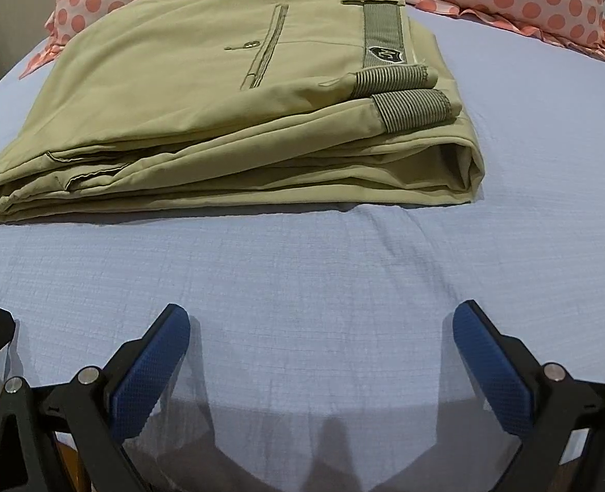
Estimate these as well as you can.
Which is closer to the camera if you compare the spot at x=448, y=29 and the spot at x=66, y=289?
The spot at x=66, y=289
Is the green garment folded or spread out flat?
Folded
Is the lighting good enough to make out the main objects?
Yes, the scene is lit well enough to see the main objects clearly, with soft shadows in the foreground.
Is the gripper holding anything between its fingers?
No, it's empty
